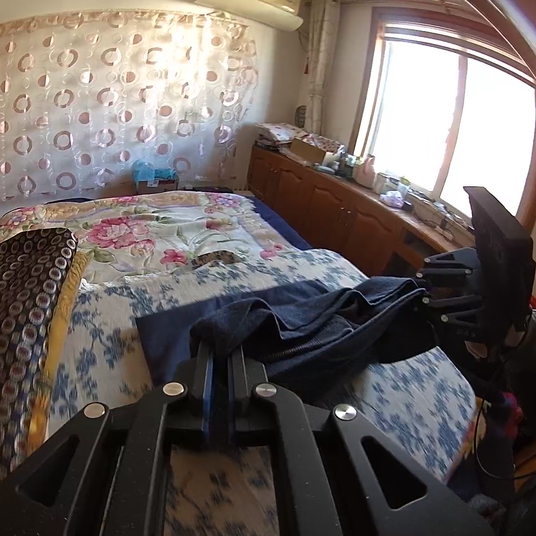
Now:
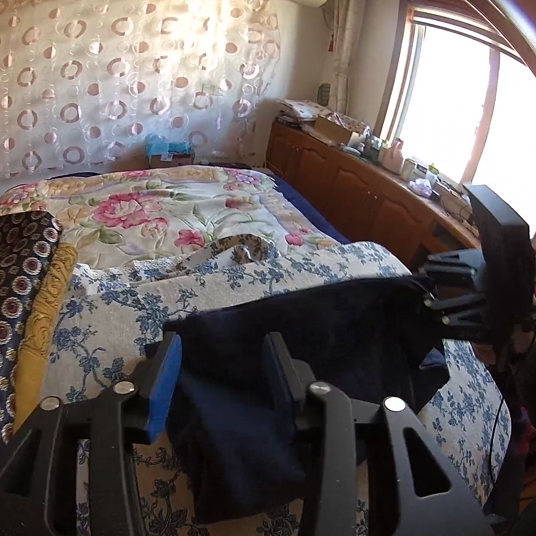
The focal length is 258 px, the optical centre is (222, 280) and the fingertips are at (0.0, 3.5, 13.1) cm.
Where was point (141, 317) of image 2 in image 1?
[133, 303]
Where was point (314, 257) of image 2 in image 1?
[267, 261]
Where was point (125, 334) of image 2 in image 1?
[122, 314]
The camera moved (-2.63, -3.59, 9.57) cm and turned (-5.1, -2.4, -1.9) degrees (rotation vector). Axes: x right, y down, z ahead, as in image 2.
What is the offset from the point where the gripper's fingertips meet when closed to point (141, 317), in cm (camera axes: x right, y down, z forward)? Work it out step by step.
Match in image 1: (133, 303)
Lens distortion: small
Without the rotation = (133, 303) rotated by (5.1, 2.4, 1.9) degrees = (145, 277)
Disparity in y = 277 - 317 = -40 px
Pixels from centre = 277 - 280 = -3 px
Depth = (focal length * move down - pixels from centre * move ahead) / disparity = (258 * (-3.59) - (-3) * 9.57) / (-40) = (-926.22 - (-28.71)) / (-40) = -897.51 / (-40) = 22.4 cm
Right of the camera: about -7.3 cm
Down from the camera: about 3.3 cm
From the fingertips = (right, down, depth) - fingertips = (-7.3, 3.3, 22.4) - (0.0, 3.5, 13.1) = (-7.3, -0.2, 9.3) cm
Between the fingers? no
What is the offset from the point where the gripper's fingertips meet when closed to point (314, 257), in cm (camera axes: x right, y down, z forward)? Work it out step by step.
Match in image 1: (267, 261)
Lens distortion: too large to triangulate
Depth by eye: about 32.4 cm
Right of the camera: about 12.1 cm
Down from the camera: about -3.1 cm
From the fingertips = (right, down, depth) - fingertips = (12.1, -3.1, 32.4) - (0.0, 3.5, 13.1) = (12.1, -6.6, 19.3) cm
Between the fingers? no
